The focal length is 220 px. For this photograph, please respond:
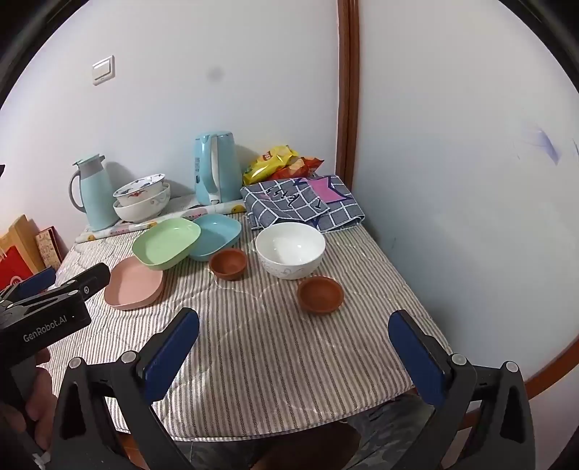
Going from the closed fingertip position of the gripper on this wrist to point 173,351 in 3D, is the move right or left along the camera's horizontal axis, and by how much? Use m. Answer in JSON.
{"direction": "left", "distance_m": 0.053}

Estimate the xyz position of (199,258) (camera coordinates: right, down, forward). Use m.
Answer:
(-0.185, 0.024, 0.409)

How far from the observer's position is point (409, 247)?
0.537 metres

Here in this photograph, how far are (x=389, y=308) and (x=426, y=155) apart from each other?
1.124 feet

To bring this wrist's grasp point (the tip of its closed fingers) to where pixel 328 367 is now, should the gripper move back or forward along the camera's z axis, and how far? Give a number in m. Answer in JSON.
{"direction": "forward", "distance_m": 0.139}

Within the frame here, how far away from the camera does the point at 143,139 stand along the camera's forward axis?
53.9 cm

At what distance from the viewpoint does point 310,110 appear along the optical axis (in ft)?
2.116

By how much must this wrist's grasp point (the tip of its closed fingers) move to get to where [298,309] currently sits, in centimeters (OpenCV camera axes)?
(0.6, 6.4, 21.7)

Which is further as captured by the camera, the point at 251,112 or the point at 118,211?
the point at 251,112

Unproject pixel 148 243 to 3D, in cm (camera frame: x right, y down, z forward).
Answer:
(-31.8, -0.7, 41.1)

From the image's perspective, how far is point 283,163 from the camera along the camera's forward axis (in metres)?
0.613

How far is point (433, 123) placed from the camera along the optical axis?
1.152ft

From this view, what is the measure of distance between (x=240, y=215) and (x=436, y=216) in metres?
0.481

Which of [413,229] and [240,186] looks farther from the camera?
[240,186]

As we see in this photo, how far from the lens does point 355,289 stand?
1.241ft

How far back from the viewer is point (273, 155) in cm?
62.8

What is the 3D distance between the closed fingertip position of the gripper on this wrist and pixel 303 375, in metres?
0.189

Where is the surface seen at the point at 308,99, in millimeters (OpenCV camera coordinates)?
(47, -483, 620)

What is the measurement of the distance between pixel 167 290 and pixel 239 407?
0.252 metres

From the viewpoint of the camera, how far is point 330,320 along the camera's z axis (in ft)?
1.079

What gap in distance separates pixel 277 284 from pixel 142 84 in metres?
0.728

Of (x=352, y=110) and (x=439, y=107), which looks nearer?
(x=439, y=107)

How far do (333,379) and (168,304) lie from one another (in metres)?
0.297

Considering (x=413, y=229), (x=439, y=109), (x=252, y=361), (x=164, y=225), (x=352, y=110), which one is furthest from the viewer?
(x=352, y=110)

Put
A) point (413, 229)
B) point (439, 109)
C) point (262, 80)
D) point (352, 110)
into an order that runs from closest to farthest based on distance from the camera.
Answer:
1. point (439, 109)
2. point (413, 229)
3. point (262, 80)
4. point (352, 110)

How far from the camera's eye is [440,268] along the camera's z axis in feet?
1.398
